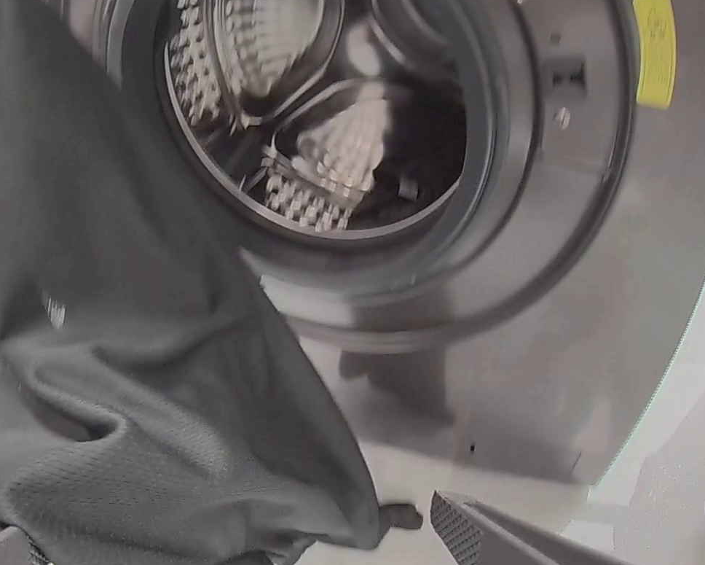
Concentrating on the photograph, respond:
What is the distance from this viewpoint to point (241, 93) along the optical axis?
0.556 meters

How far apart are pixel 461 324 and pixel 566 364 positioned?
3.66 inches

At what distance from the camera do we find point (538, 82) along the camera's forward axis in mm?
188

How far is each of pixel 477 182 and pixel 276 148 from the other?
462mm

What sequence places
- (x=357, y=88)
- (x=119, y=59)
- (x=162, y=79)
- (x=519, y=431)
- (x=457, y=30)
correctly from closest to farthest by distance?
(x=457, y=30), (x=119, y=59), (x=162, y=79), (x=519, y=431), (x=357, y=88)

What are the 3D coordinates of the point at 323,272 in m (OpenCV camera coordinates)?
(-0.027, -0.010, 0.365)

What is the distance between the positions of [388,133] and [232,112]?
258 millimetres

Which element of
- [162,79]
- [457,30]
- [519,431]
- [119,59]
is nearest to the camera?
[457,30]

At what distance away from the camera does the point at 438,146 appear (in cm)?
52.9

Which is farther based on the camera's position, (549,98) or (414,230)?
(414,230)

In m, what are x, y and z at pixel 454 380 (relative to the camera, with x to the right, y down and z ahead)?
(0.102, 0.093, 0.371)

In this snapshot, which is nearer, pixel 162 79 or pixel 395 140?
pixel 162 79

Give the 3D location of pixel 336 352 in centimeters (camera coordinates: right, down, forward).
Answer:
(-1.6, 7.7, 41.7)

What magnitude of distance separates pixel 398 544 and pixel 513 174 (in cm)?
42.6

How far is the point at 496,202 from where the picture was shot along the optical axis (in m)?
0.243

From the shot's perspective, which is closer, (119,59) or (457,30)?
(457,30)

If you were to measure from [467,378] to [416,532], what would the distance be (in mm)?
226

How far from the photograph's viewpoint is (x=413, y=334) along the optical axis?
1.157 ft

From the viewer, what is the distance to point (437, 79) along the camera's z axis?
1.511 feet

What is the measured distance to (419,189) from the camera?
382 mm

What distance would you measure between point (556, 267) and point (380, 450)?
0.386 metres

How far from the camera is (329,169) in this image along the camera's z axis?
61.3 cm

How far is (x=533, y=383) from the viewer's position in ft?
1.083
